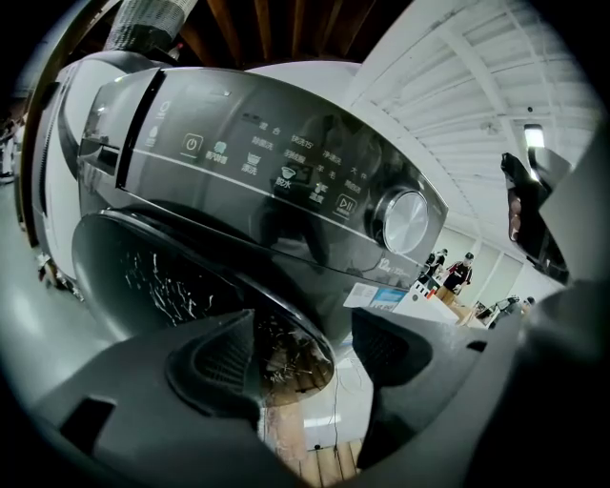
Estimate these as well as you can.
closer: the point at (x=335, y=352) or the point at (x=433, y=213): The point at (x=433, y=213).
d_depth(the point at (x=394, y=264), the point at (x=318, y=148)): 5 centimeters.
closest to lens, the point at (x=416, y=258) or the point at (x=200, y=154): The point at (x=200, y=154).
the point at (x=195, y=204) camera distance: 10 centimeters.
